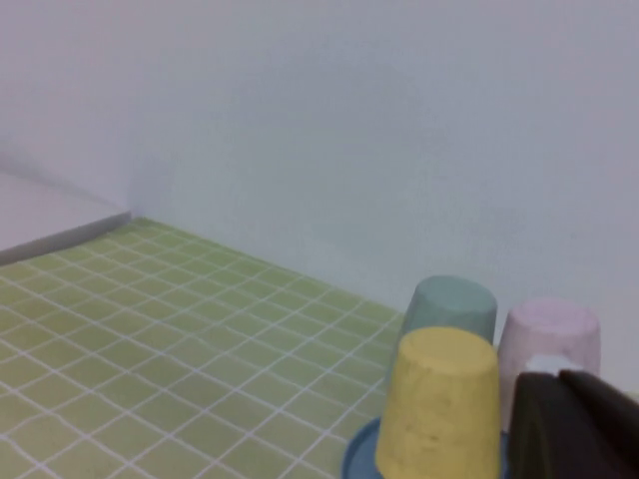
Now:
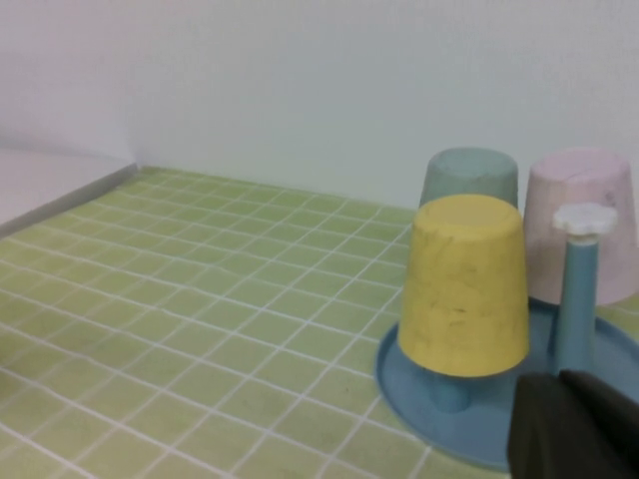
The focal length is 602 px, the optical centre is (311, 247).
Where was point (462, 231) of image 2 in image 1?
[444, 364]
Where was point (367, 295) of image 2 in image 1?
[339, 391]
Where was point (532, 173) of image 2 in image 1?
[510, 315]
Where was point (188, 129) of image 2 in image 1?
[187, 191]
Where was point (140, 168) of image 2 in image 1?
[133, 217]
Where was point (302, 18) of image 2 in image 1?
[315, 115]
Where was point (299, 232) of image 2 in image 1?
[280, 312]
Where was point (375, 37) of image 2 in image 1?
[380, 145]
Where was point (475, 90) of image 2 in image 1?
[465, 210]
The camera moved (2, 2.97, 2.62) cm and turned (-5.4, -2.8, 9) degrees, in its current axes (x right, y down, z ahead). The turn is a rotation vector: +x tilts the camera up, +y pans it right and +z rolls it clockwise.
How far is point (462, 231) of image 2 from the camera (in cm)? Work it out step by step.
Match in image 1: (444, 364)
Lens distortion: small
With the camera's turn undone = (444, 364) rotated by (5.4, 2.8, -9) degrees = (486, 283)
Parallax in y = 283 - 231 = 52 px
Pixels from centre = 283 - 247 = 36 px
Depth = (focal length · move down - pixels from centre · move ahead) / parallax = (602 · 2.97 - 36 · 2.62) / 52 = (1787.94 - 94.32) / 52 = 1693.62 / 52 = 32.6 cm
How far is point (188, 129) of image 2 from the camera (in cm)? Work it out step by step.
Match in image 1: (187, 191)
Lens distortion: small
With the camera's turn undone = (187, 191) rotated by (5.4, 2.8, -9) degrees = (204, 152)
Parallax in y = 152 - 129 = 23 px
Pixels from centre = 152 - 247 = -95 px
Depth = (focal length · move down - pixels from centre · move ahead) / parallax = (602 · 2.97 - (-95) · 2.62) / 23 = (1787.94 - (-248.9)) / 23 = 2036.84 / 23 = 88.6 cm
